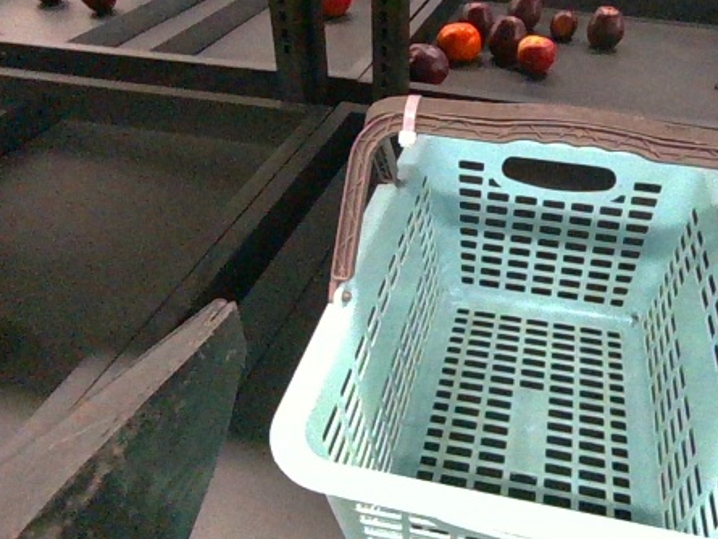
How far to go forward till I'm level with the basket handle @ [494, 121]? 28.4 cm
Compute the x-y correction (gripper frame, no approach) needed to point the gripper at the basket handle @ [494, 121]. 2.4 cm to the right; 9.5 cm down
